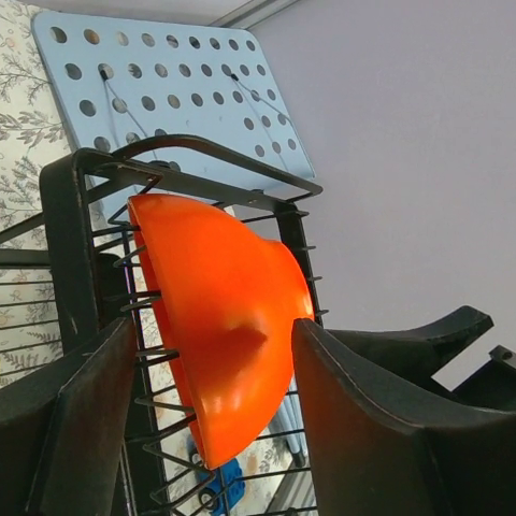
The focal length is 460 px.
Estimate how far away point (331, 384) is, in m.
0.096
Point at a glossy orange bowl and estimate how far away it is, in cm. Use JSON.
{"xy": [225, 274], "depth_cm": 15.1}
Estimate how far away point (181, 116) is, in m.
0.594
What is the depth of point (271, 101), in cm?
73.6
